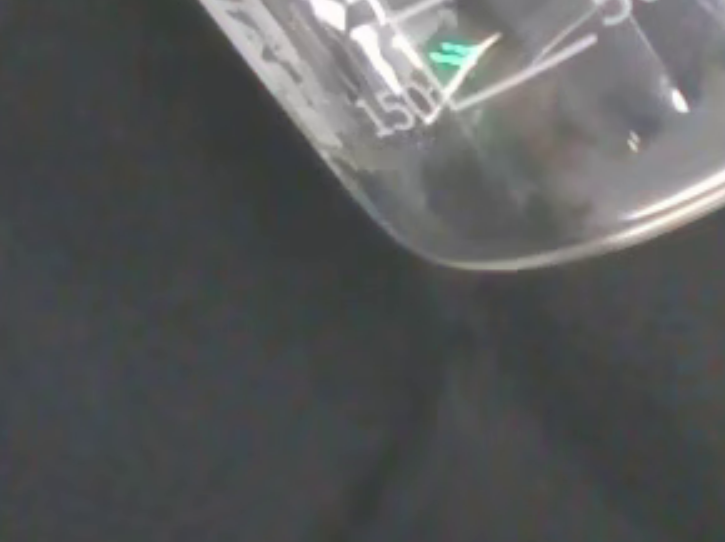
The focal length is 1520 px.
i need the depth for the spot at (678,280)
Somewhere near 16.3 inches.
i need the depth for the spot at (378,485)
Somewhere near 13.1 inches.
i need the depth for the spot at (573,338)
Somewhere near 15.1 inches.
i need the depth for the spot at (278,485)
Somewhere near 12.4 inches.
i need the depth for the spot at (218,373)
Somewhere near 12.0 inches.
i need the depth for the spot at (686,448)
Somewhere near 16.2 inches.
